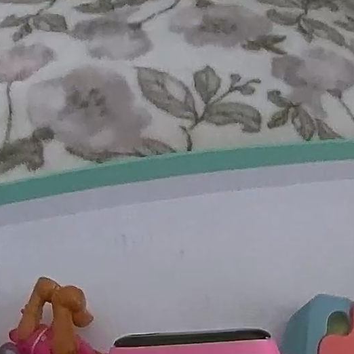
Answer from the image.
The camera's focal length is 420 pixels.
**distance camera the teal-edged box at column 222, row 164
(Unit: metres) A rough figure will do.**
Measured from the camera, the teal-edged box at column 222, row 164 is 0.20 m away.

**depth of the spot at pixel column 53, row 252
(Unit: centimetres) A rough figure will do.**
From where the picture was taken, the spot at pixel column 53, row 252 is about 19 cm away.

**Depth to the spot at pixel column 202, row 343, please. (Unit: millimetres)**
The spot at pixel column 202, row 343 is at a depth of 103 mm.

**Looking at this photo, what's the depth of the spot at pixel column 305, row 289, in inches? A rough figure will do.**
From where the picture was taken, the spot at pixel column 305, row 289 is about 7 in away.

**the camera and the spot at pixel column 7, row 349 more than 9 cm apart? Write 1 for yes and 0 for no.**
1

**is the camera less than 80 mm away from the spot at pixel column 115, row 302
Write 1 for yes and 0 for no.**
0

